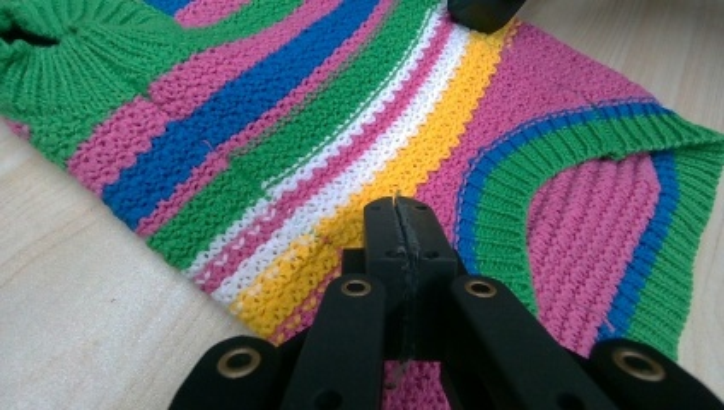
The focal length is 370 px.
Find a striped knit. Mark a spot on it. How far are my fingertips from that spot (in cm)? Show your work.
Where the fingertips would meet: at (393, 229), depth ≈ 11.4 cm
Striped knit: at (239, 115), depth ≈ 11.7 cm
Forward = object depth − fingertip depth = 11.7 − 11.4 = 0.3 cm
Right of the fingertips ≈ -4.8 cm
Down from the fingertips ≈ -3.6 cm
Straight-line distance = √(forward² + right² + down²) = √(0.3² + (-4.8)² + (-3.6)²) = 6.0 cm
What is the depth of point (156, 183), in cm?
10.7
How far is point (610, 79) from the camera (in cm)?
15.2
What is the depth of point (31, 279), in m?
0.10
